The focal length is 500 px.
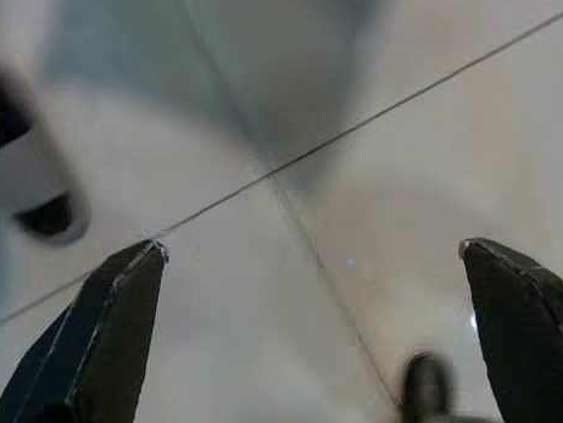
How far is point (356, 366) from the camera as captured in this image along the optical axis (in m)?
0.719

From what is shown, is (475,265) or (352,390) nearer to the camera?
(475,265)

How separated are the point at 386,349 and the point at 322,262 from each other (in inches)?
6.06

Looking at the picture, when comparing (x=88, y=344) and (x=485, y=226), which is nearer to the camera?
(x=88, y=344)

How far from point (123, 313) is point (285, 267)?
658 millimetres

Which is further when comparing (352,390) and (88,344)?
(352,390)

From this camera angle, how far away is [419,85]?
0.738 meters

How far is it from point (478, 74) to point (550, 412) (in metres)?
0.736

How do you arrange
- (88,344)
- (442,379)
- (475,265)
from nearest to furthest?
(88,344) < (475,265) < (442,379)

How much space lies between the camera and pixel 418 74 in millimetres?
740

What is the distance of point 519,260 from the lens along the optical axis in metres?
0.095

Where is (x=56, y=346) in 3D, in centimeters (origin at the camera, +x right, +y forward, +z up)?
(-3.4, 7.5, -2.0)

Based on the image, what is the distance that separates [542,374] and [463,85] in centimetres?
72.1

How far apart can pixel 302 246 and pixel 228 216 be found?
0.125 m

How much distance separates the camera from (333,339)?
725mm

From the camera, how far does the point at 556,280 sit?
86 millimetres

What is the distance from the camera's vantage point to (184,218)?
2.527 ft

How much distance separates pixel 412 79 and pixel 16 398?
2.442ft

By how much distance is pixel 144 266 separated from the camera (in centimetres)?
9.9

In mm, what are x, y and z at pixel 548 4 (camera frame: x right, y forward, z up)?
(397, 729, 307)

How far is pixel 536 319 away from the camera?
0.269 ft

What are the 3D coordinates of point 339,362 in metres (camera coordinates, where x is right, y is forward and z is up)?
(0.084, 0.723, -0.219)

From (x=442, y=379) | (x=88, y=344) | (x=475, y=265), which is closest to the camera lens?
(x=88, y=344)
